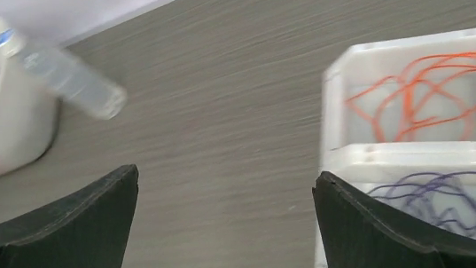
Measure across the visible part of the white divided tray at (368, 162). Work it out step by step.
Physical size ≈ 13.1 cm
Edges: (414, 38), (420, 171)
Apparent size = √((420 − 414)² + (171 − 38)²) = 133 px
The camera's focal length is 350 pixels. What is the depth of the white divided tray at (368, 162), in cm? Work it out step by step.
Distance = focal length × physical size / apparent size = 350 × 13.1 / 133 = 34.5 cm
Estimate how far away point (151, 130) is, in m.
0.568
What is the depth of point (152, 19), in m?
0.667
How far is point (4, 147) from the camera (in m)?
0.602
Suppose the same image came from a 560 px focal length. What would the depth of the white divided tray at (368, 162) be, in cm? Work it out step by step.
Distance = focal length × physical size / apparent size = 560 × 13.1 / 133 = 55.2 cm
